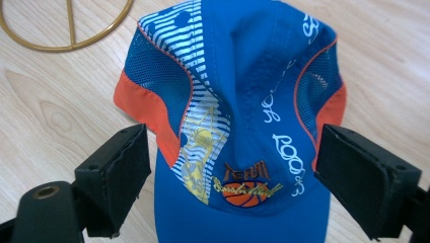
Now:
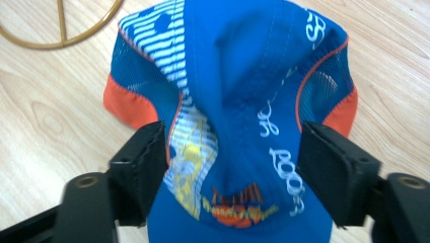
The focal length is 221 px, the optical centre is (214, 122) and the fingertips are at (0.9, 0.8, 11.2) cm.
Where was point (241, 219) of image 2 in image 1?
[250, 195]
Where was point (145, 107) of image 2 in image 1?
[155, 102]
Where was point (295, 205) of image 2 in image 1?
[296, 186]
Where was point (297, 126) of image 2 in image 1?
[295, 115]
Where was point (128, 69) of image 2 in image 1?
[142, 64]
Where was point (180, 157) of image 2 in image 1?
[191, 143]
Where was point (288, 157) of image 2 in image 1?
[289, 141]
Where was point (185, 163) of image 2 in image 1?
[195, 149]
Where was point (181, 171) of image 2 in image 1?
[191, 157]
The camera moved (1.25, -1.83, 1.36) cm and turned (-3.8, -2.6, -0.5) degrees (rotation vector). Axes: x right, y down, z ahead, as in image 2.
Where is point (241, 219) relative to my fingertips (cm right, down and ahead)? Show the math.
In image 1: (250, 195)
Lens distortion: small
Corrected for the turn = (250, 195) rotated by (3.8, 2.6, 0.5) degrees = (259, 180)
Shift in y = 180 - 219 = -39 px
Pixels from centre = 180 - 122 = 58 px
Depth = (focal length × move down - pixels from centre × move ahead) / shift = (221 × (-1.83) - 58 × 1.36) / (-39) = (-404.43 - 78.88) / (-39) = -483.31 / (-39) = 12.4 cm
Right of the camera = (x - centre x) × depth / focal length = (241 - 214) × 12.4 / 221 = 1.5 cm
Down from the camera = (y - centre y) × depth / focal length = (219 - 122) × 12.4 / 221 = 5.4 cm
Offset = (right, down, depth) - fingertips = (1.5, 5.4, 12.4) - (0.9, 0.8, 11.2) = (0.6, 4.6, 1.2) cm
Between the fingers? no
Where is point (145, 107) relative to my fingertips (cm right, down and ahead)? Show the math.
In image 1: (155, 102)
Lens distortion: small
Corrected for the turn = (155, 102) rotated by (3.8, 2.6, 0.5) degrees = (165, 87)
Shift in x = 165 - 145 = 20 px
Pixels from centre = 165 - 214 = -49 px
Depth = (focal length × move right - pixels from centre × move ahead) / shift = (221 × 1.25 - (-49) × 1.36) / 20 = (276.25 - (-66.64)) / 20 = 342.89 / 20 = 17.1 cm
Right of the camera = (x - centre x) × depth / focal length = (145 - 214) × 17.1 / 221 = -5.3 cm
Down from the camera = (y - centre y) × depth / focal length = (107 - 122) × 17.1 / 221 = -1.2 cm
Offset = (right, down, depth) - fingertips = (-5.3, -1.2, 17.1) - (0.9, 0.8, 11.2) = (-6.2, -2.0, 5.9) cm
Between the fingers? no
